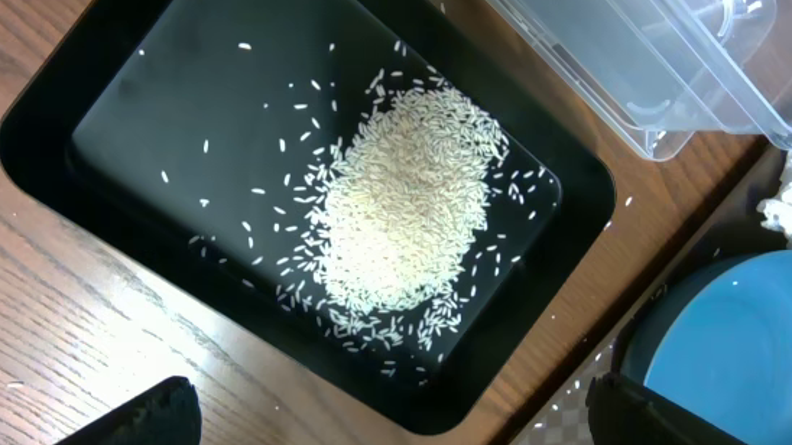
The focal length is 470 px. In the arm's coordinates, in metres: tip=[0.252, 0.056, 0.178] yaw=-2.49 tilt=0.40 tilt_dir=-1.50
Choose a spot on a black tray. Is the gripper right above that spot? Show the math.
Black tray: pixel (151, 85)
Spot straight below the gripper: (316, 253)
Error right in the picture ≈ -0.086 m
Error up in the picture ≈ 0.092 m
Picture right, in the arm's axes = (cos(yaw), sin(yaw)) = (cos(-2.49), sin(-2.49)) = (-0.795, -0.606)
Picture up, in the arm's axes = (-sin(yaw), cos(yaw)) = (0.606, -0.795)
Move = error right · picture right + error up · picture up = -0.086 · (-0.795, -0.606) + 0.092 · (0.606, -0.795) = (0.124, -0.021) m
Target = tip + move = (0.252, 0.056) + (0.124, -0.021) = (0.376, 0.035) m
Length of the move = √(0.124² + (-0.021)²) = 0.126 m
Lined up (within 0.02 m)? 0.126 ≥ 0.02, so no
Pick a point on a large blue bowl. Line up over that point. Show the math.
Large blue bowl: pixel (749, 361)
Spot straight below the gripper: (316, 253)
Error right in the picture ≈ 0.320 m
Error up in the picture ≈ -0.088 m
Picture right, in the arm's axes = (cos(yaw), sin(yaw)) = (cos(-2.49), sin(-2.49)) = (-0.795, -0.606)
Picture up, in the arm's axes = (-sin(yaw), cos(yaw)) = (0.606, -0.795)
Move = error right · picture right + error up · picture up = 0.320 · (-0.795, -0.606) + (-0.088) · (0.606, -0.795) = (-0.308, -0.124) m
Target = tip + move = (0.252, 0.056) + (-0.308, -0.124) = (-0.056, -0.068) m
Length of the move = √((-0.308)² + (-0.124)²) = 0.332 m
Lined up before the move (within 0.02 m)? 0.332 ≥ 0.02, so no
